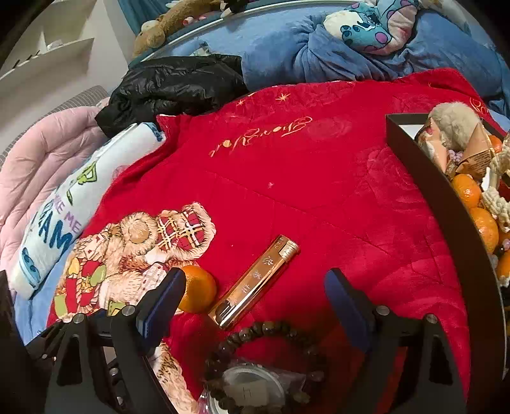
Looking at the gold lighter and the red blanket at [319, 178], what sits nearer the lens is the gold lighter.
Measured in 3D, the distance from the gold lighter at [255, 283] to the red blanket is 13cm.
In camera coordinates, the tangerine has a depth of 13cm.
